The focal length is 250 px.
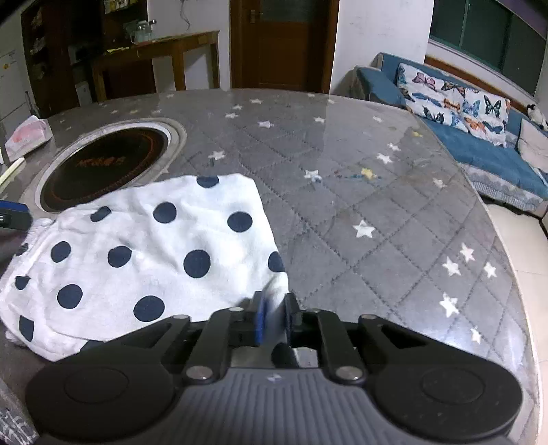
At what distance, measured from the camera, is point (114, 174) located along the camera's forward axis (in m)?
0.305

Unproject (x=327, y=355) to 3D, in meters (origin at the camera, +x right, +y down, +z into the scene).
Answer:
(0.015, 0.033, 0.064)

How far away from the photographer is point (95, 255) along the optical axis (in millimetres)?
164

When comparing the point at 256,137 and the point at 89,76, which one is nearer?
the point at 256,137

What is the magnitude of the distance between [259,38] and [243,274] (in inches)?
97.92

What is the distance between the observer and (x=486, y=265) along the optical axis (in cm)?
21.4

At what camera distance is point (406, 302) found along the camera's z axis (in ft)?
0.621

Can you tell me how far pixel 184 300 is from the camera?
142mm

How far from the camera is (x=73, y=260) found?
0.154 metres

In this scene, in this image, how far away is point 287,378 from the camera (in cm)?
5.7

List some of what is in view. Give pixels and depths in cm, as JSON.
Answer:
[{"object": "grey star-print table cover", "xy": [377, 205], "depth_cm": 26.8}]

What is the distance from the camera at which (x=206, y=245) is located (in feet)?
0.587

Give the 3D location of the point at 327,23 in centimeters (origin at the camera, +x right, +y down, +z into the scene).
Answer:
(42.8, -170.8, 147.0)

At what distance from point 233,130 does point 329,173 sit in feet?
0.578

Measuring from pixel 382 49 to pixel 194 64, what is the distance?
5.455ft

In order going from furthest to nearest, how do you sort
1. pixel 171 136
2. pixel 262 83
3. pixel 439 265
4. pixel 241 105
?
pixel 262 83, pixel 241 105, pixel 171 136, pixel 439 265

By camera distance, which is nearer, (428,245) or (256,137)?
(428,245)

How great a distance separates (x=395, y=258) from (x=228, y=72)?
2.344m
